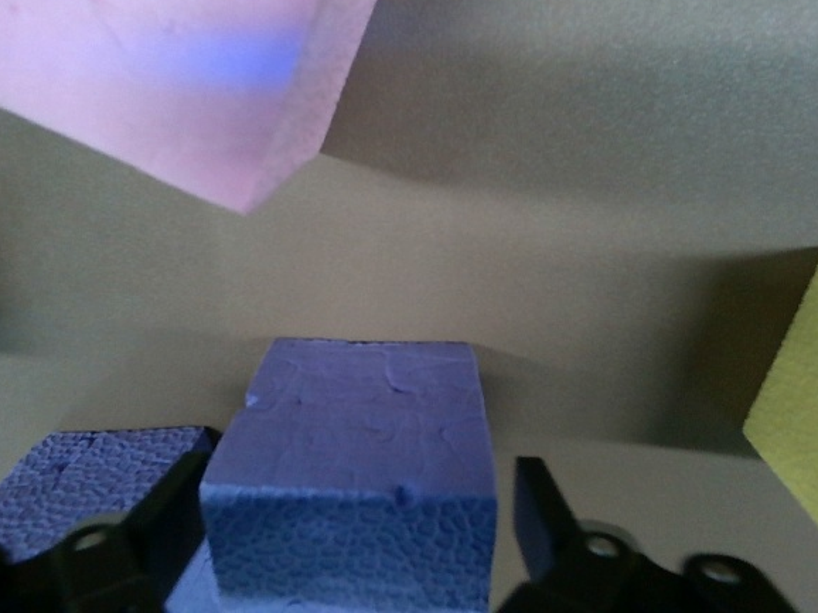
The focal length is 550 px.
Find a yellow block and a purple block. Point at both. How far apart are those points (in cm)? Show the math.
Yellow block: at (797, 418), depth ≈ 14.3 cm
Purple block: at (351, 499), depth ≈ 10.8 cm
Gap in the image plane ≈ 11.4 cm
Depth gap = 14.3 − 10.8 = 3.5 cm
Distance = √(gap in the image plane² + depth gap²) = √(11.4² + 3.5²) = 11.9 cm
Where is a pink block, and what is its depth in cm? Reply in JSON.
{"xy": [187, 54], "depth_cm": 7.6}
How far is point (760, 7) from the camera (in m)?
0.121
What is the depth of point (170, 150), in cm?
8.1
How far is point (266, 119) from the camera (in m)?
0.079
